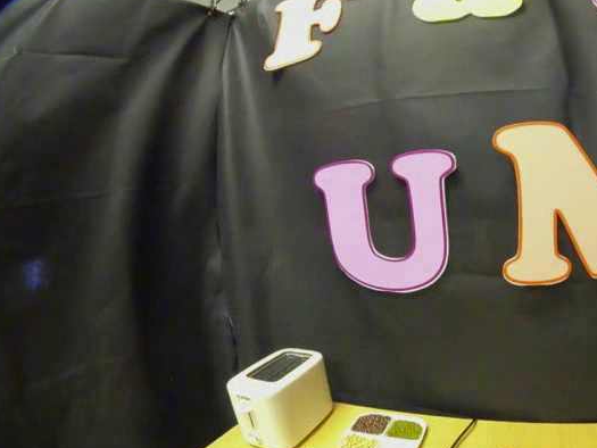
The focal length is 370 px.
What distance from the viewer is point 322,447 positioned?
56.2 cm

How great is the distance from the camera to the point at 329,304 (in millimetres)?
767

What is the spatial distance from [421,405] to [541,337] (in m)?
0.318

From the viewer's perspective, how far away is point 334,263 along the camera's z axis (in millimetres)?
752

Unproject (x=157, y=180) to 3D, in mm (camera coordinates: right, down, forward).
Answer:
(-348, -133, 841)

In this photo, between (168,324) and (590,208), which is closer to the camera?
(590,208)

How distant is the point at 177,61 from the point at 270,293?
2.502 ft

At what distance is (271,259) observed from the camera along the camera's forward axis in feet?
2.827

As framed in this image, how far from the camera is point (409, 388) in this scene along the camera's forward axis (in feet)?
2.157

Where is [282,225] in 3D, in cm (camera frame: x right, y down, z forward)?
(-3.7, 0.3, 83.4)

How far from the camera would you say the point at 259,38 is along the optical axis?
89.8cm

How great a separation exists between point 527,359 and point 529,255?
0.224 metres

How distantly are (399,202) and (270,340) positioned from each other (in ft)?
1.688

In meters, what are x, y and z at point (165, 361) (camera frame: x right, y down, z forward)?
(-0.339, 0.340, 0.778)

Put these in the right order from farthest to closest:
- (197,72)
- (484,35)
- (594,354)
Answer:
(197,72)
(484,35)
(594,354)

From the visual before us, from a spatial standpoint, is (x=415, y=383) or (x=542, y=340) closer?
(x=542, y=340)

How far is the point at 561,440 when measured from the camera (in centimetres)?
40.5

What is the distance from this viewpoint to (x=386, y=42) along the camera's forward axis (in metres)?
0.664

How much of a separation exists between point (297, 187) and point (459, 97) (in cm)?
39.8

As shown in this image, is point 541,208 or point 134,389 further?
point 134,389

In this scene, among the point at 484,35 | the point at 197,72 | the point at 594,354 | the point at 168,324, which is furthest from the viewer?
the point at 197,72

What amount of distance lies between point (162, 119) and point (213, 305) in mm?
557

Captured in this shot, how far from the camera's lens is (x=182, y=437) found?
737mm
